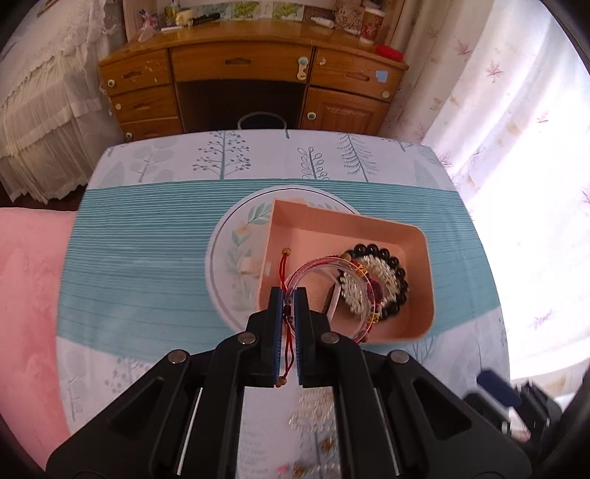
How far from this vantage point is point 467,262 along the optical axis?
27.6 cm

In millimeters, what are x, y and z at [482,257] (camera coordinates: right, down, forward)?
(334, 44, 286)

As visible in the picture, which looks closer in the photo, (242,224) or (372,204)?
(242,224)

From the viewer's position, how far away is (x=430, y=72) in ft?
1.568

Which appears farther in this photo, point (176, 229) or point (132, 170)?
point (132, 170)

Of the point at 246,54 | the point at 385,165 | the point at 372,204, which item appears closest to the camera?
the point at 372,204

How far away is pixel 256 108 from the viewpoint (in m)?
0.794

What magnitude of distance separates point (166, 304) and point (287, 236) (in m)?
0.156

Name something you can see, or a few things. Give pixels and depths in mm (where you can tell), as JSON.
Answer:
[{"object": "pink tray", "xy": [427, 265], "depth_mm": 214}, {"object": "red cord bracelet", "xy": [325, 287]}, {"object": "round white mat", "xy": [236, 251], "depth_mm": 247}, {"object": "wooden desk", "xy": [250, 85], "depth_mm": 696}]

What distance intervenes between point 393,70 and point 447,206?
60.6 cm

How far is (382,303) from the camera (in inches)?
8.60

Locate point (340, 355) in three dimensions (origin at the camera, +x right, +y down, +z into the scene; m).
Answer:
(0.018, 0.042, 0.067)

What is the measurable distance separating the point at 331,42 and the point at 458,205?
2.181 feet

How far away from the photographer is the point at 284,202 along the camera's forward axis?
0.747 feet

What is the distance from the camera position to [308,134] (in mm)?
362

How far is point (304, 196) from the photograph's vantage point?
29.5 cm

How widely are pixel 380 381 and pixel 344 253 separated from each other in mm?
188

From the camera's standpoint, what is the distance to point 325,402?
0.177 metres
